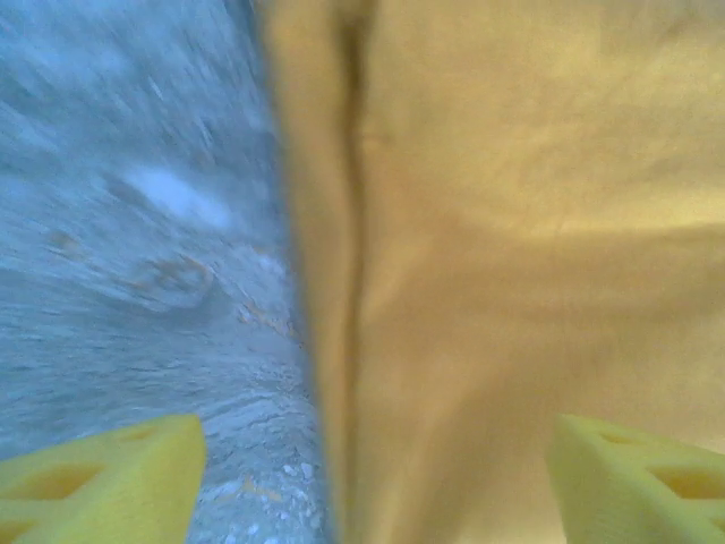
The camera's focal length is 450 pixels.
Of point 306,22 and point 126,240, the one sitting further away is point 306,22.
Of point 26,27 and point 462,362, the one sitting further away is point 462,362.
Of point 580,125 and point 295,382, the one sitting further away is point 580,125.
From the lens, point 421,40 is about 155 millimeters away.
